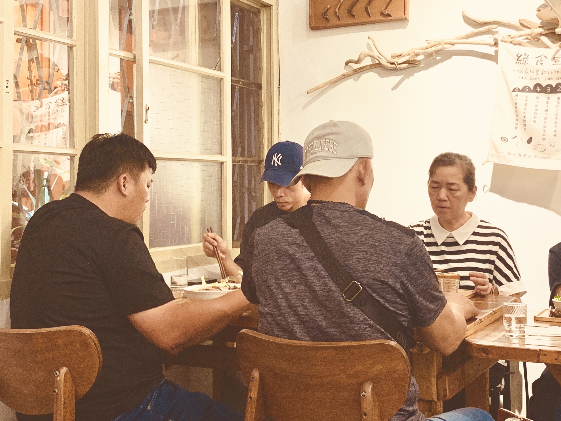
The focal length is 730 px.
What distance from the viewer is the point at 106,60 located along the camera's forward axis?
114 inches

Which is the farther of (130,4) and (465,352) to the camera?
(130,4)

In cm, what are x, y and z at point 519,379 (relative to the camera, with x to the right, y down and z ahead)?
(117, 83, 364)

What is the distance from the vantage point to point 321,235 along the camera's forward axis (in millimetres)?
1647

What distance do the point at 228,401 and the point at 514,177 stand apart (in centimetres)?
174

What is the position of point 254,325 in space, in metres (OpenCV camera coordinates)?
(-0.08, 0.36, 2.37)

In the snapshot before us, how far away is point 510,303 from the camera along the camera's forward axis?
2339mm

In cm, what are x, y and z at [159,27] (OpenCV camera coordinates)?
(-55, -84, 331)

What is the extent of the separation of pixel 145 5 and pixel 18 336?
5.87 feet

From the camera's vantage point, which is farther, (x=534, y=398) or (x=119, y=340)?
(x=534, y=398)

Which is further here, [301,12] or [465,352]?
[301,12]

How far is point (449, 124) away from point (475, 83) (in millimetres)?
245

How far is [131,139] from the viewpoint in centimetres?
232

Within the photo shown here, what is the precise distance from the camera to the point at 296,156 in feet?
10.8

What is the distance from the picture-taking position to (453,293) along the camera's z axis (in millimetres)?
2344

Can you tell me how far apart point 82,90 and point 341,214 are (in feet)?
5.25

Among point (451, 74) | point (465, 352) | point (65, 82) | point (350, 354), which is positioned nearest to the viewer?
point (350, 354)

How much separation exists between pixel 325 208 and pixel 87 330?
621 millimetres

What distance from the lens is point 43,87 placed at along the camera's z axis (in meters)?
2.73

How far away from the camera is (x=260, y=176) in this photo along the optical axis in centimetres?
417

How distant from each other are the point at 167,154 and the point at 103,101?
1.61ft

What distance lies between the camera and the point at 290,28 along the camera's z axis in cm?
417

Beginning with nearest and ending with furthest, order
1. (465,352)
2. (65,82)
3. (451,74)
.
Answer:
(465,352) → (65,82) → (451,74)
